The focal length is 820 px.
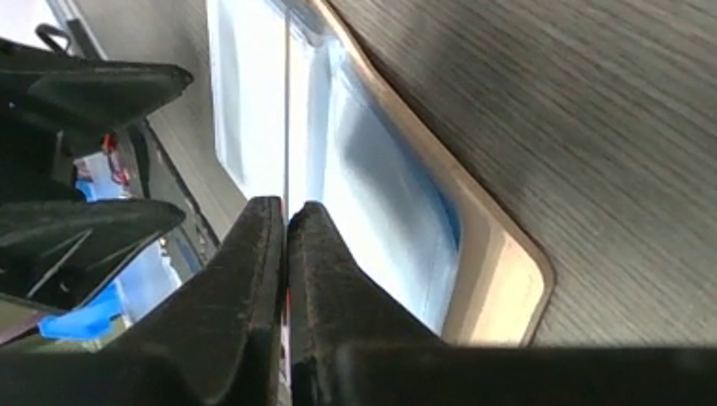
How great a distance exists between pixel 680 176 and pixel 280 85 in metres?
0.14

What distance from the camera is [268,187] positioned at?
281 mm

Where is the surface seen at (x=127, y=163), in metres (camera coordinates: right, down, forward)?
(-0.165, -0.028, 0.571)

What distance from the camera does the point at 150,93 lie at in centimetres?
34.4

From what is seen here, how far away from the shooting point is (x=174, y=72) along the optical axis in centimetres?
33.8

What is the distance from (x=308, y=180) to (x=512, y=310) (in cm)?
9.7

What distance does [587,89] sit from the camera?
0.13 meters

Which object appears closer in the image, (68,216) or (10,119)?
(68,216)

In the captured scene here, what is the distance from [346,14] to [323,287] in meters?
0.12

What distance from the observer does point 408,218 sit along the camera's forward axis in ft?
0.65

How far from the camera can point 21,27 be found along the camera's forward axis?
0.85 metres

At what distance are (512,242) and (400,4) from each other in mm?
56

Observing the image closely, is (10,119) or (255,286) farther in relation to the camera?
(10,119)

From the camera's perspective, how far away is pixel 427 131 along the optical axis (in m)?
0.18

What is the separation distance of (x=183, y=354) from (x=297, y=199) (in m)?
0.18

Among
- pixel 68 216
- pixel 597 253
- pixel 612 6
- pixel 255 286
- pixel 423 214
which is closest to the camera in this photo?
pixel 255 286

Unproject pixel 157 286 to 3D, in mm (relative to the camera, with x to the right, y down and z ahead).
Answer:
(-153, 62, 619)

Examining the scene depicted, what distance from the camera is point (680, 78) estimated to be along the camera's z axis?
114mm

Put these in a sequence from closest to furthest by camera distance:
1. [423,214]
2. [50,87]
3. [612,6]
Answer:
1. [612,6]
2. [423,214]
3. [50,87]

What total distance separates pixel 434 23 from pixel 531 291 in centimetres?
5.6

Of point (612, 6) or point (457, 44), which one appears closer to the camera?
point (612, 6)

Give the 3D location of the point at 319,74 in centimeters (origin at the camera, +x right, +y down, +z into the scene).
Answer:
(-1.1, -3.5, 21.9)

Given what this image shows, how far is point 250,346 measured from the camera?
0.08 m
